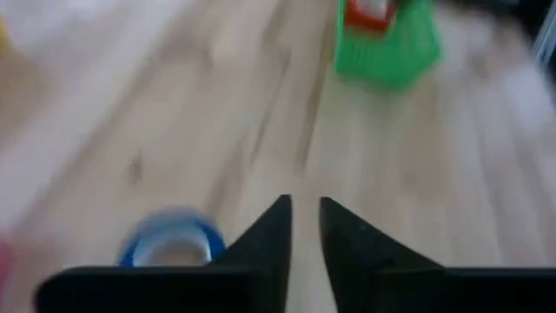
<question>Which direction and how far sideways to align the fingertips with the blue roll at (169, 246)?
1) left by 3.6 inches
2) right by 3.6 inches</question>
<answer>1)</answer>
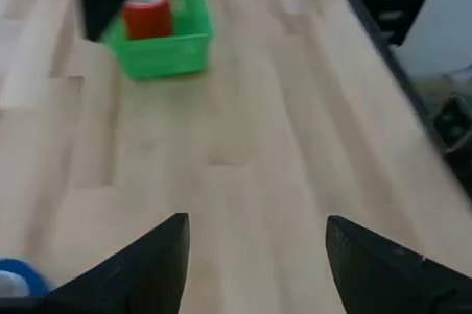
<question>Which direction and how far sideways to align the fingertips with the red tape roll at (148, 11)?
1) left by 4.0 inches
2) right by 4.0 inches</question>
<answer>1)</answer>
